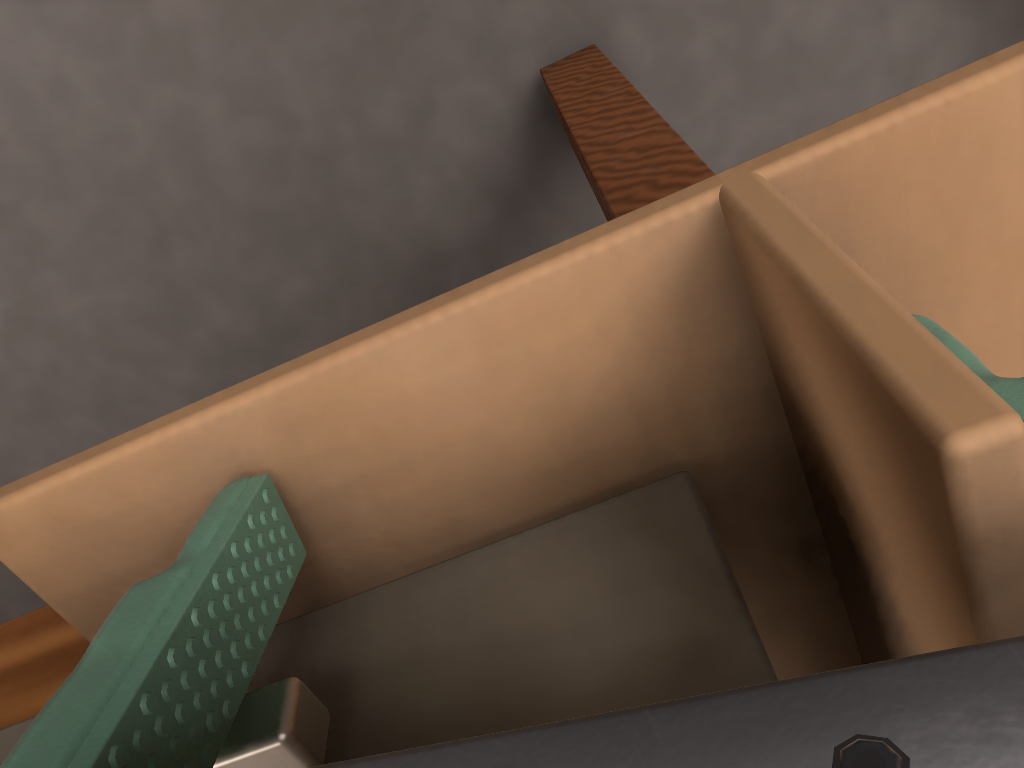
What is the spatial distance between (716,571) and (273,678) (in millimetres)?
89

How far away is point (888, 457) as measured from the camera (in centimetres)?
9.3

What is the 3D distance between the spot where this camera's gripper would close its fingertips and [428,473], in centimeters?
2.8

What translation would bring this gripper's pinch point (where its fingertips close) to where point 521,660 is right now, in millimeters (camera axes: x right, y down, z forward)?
(-8, 35, -12)

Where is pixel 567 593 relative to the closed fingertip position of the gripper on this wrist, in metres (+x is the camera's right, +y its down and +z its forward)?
(0.000, 0.026, -0.005)

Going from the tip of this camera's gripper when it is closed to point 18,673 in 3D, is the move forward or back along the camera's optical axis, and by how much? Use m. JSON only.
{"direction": "forward", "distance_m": 0.133}

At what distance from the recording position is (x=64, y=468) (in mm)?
156

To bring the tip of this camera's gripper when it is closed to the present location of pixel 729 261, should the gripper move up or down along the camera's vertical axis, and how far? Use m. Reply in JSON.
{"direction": "up", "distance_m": 0.033}

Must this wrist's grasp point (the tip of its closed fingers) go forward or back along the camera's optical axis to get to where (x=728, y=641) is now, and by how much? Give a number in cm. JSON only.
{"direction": "back", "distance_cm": 2.6}

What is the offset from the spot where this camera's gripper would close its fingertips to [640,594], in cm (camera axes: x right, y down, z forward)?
(1.3, 2.4, -1.2)

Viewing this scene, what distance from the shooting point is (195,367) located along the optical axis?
0.965 metres

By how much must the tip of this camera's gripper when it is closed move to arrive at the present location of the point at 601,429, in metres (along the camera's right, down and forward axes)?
(0.008, -0.003, 0.006)

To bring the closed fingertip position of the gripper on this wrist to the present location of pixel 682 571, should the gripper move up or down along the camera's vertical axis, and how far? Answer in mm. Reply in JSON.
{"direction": "down", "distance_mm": 20}

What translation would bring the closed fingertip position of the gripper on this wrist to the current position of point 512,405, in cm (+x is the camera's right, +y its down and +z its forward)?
(-0.9, -0.8, 0.1)

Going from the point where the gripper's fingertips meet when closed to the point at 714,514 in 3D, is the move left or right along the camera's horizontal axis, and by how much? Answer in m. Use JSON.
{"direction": "right", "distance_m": 0.033}

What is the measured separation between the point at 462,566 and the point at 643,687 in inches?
1.98

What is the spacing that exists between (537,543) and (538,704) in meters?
0.036

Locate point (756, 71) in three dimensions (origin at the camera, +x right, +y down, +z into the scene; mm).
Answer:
(250, -319, 832)

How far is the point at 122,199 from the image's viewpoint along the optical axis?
2.805 feet

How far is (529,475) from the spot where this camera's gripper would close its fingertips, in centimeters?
1.4
